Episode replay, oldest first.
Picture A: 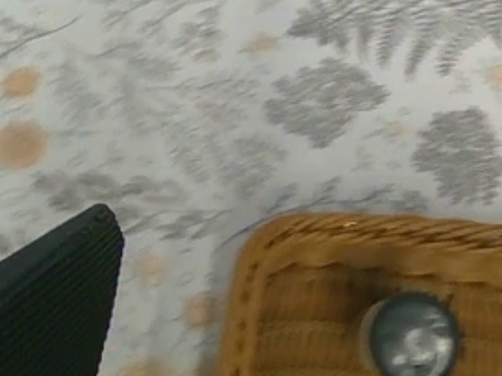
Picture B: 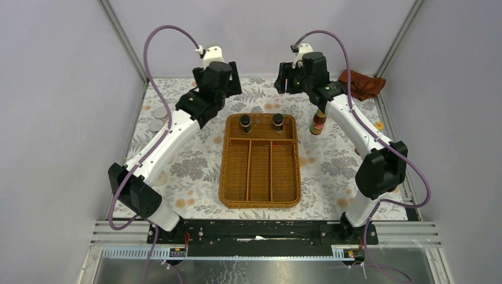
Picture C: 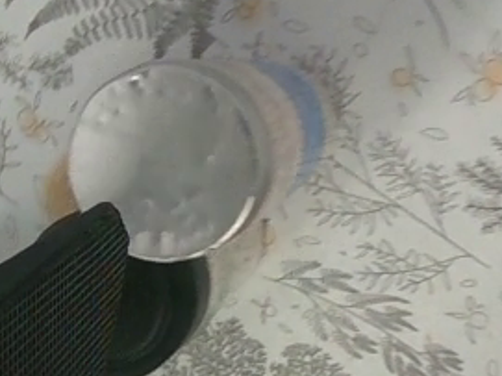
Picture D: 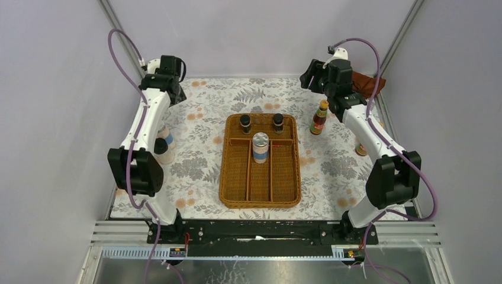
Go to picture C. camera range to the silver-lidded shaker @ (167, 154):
22.5 centimetres.
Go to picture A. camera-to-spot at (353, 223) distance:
40.4 centimetres.
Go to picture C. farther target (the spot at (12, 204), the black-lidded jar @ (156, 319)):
The spot at (12, 204).
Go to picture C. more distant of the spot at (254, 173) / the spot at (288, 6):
The spot at (288, 6).
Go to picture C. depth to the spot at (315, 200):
37.2 centimetres.
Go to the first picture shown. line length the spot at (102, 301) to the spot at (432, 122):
37.3 centimetres.
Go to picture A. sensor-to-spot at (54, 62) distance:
49.1 centimetres.
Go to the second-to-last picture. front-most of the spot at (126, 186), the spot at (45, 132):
The spot at (126, 186).
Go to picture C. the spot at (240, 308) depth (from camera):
39.0 centimetres.
